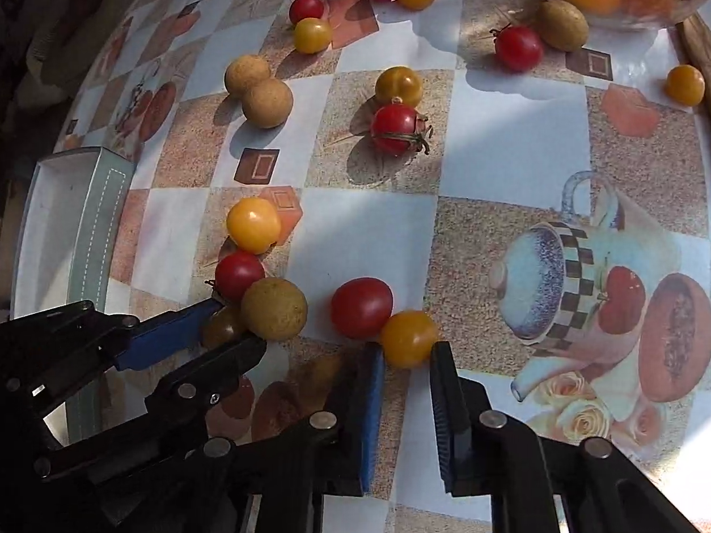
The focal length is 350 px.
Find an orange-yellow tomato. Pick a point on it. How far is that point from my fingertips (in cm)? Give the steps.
Where the fingertips would meet: at (407, 362), depth ≈ 12.9 cm
Orange-yellow tomato: at (408, 335), depth ≈ 11.6 cm
Ahead = object depth - fingertip depth = 11.6 - 12.9 = -1.3 cm
Right of the fingertips ≈ 0.0 cm
Down from the fingertips ≈ -1.3 cm
Straight-line distance = sqrt(ahead^2 + right^2 + down^2) = sqrt((-1.3)^2 + 0.0^2 + (-1.3)^2) = 1.8 cm
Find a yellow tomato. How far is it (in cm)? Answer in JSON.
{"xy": [402, 82], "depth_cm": 13.1}
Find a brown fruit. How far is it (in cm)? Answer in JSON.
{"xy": [266, 102], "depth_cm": 14.2}
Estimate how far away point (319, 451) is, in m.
0.070
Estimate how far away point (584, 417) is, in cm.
11.4
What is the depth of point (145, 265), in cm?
17.5
